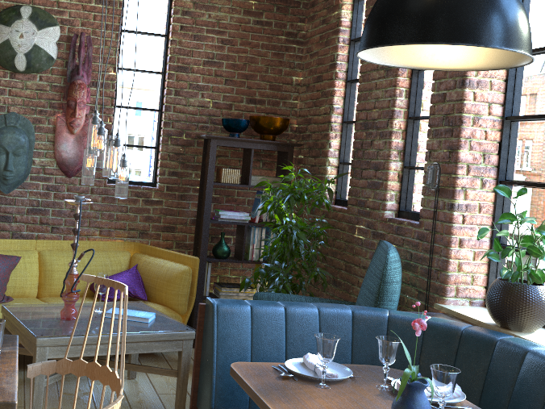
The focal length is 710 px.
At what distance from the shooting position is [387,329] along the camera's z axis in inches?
150

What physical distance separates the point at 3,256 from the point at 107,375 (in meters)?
2.49

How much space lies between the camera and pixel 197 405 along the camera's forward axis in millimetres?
3437

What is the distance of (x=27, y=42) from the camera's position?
5148 millimetres

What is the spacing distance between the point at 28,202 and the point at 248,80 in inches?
81.1

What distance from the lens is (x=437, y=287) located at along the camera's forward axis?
4026 mm

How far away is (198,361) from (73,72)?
112 inches

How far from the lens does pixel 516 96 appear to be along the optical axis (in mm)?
3968

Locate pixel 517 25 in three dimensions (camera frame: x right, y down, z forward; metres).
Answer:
(0.69, -0.51, 2.12)

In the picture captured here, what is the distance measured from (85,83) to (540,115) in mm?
3249

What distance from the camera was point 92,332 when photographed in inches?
147

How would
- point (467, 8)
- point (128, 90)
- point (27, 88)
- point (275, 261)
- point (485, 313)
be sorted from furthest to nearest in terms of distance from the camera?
point (128, 90) → point (27, 88) → point (275, 261) → point (485, 313) → point (467, 8)

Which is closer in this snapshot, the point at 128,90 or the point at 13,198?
the point at 13,198

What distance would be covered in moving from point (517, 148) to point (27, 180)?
137 inches

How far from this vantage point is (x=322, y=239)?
4924mm

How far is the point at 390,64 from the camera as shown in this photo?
8.33ft

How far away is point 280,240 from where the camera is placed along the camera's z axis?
16.4 ft

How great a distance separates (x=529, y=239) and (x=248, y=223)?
2.56 m

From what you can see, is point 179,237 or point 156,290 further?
point 179,237

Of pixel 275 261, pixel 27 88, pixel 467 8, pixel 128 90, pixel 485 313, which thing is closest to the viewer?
pixel 467 8

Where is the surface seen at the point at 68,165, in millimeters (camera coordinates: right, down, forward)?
(-1593, -300, 5423)

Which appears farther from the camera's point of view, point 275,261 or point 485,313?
point 275,261

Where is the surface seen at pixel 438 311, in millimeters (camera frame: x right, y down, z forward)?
(879, 571, 4006)
